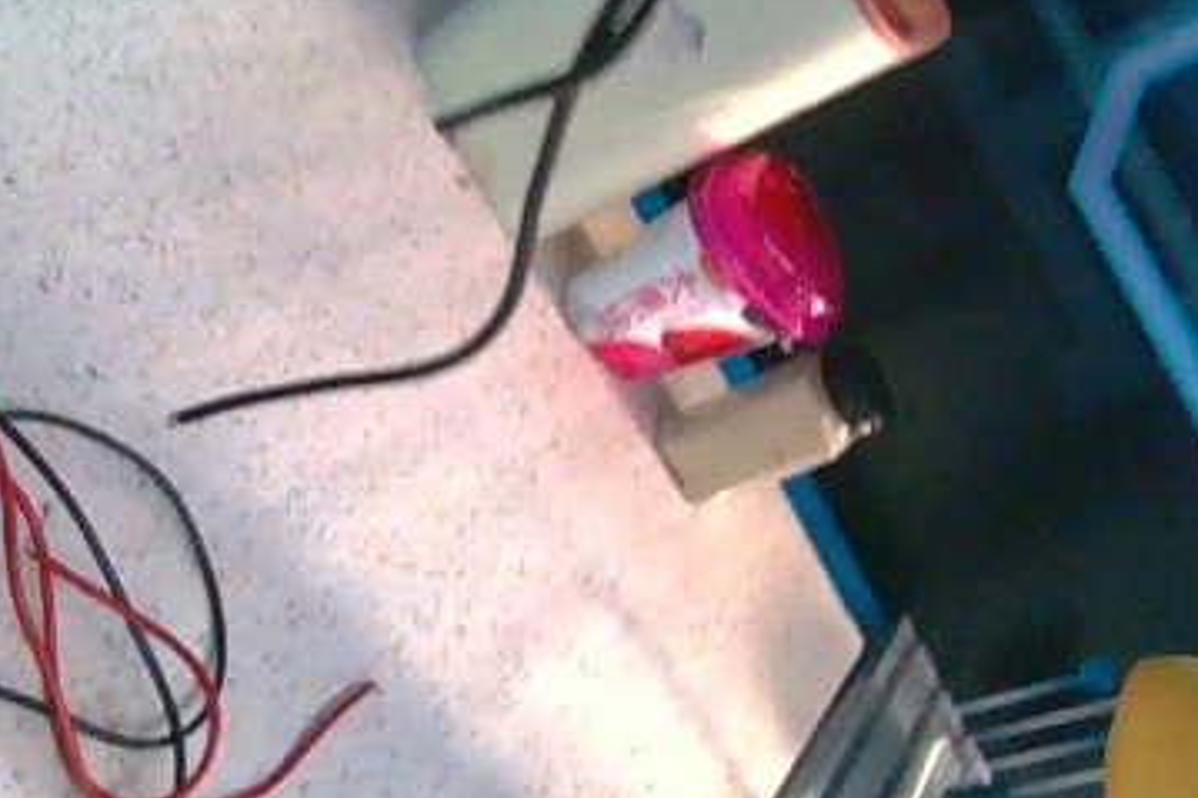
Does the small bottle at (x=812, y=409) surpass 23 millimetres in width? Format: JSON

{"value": true}

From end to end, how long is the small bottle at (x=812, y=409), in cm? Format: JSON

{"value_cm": 11.1}

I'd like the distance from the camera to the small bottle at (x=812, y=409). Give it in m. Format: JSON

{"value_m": 0.598}

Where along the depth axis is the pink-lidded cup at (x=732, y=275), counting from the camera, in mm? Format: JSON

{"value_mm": 570}

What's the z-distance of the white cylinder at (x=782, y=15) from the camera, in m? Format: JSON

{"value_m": 0.530}

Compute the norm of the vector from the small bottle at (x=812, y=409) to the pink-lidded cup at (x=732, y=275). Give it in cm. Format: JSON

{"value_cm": 8.0}

